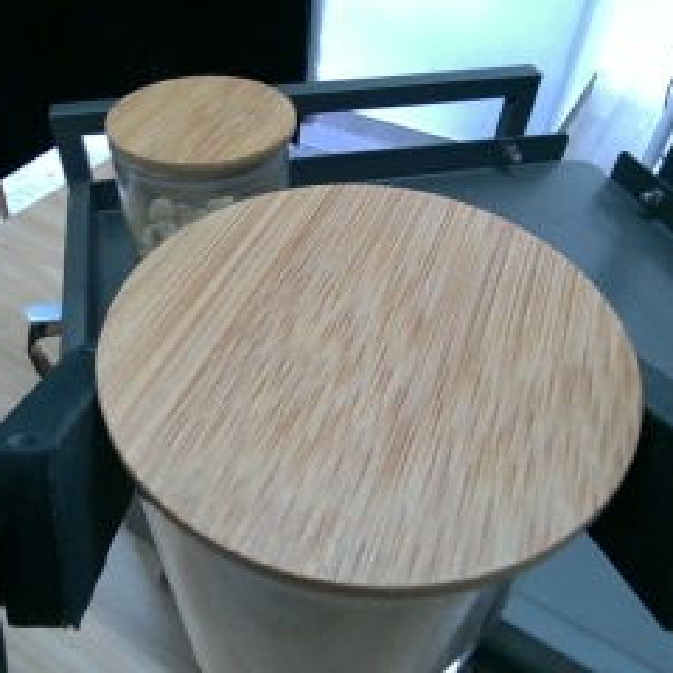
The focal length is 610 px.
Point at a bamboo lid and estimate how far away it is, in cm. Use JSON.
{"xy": [200, 124], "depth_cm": 19.9}
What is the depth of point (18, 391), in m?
0.37
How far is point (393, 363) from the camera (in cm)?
5.9
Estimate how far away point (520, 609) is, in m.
0.15
